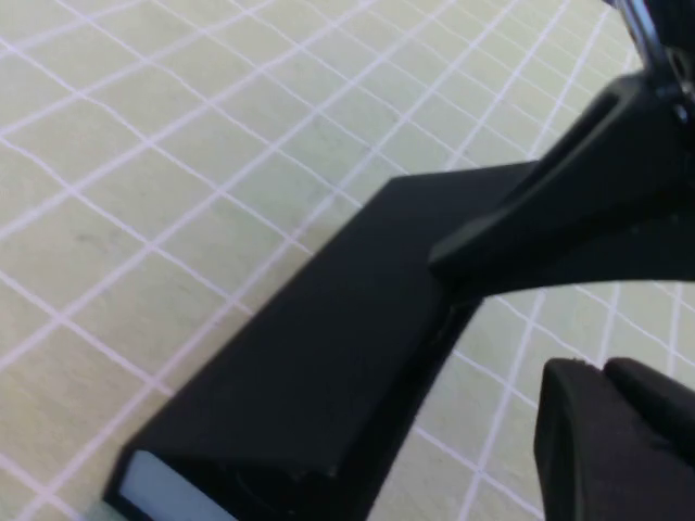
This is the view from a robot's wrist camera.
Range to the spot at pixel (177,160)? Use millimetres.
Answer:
297 mm
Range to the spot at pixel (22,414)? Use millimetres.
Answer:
201 mm
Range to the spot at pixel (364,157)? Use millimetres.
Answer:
352 mm
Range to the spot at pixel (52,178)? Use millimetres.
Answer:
262 mm
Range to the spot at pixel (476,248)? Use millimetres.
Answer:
174 mm
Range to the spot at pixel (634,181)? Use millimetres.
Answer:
151 mm
